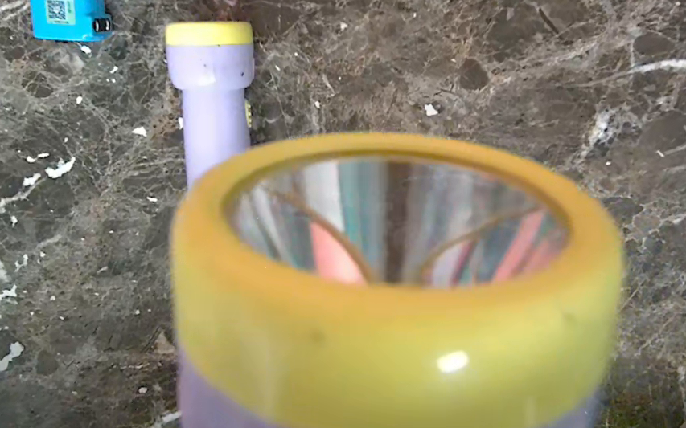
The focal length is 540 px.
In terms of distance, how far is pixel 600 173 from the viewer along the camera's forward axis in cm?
31.0

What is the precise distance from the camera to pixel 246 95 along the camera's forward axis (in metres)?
0.321

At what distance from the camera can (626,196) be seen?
1.023 feet

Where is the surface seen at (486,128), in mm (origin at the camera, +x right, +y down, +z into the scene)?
(85, -47, 309)

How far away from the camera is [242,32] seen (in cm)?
28.2

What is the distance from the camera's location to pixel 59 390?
387 mm

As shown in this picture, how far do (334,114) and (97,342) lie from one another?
215 mm

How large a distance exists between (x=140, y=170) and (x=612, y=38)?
0.289 metres

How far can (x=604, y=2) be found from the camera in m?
0.287

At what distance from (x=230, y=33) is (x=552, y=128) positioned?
0.186 m

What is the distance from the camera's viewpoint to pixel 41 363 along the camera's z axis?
0.383m

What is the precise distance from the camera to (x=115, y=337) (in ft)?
1.220

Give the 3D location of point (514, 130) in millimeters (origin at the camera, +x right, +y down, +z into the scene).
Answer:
(100, -46, 308)

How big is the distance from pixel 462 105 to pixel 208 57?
0.468 feet

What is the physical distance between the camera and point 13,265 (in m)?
0.367

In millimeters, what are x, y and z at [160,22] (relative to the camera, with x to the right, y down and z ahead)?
(-107, -107, 316)

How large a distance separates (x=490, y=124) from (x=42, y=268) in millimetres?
299
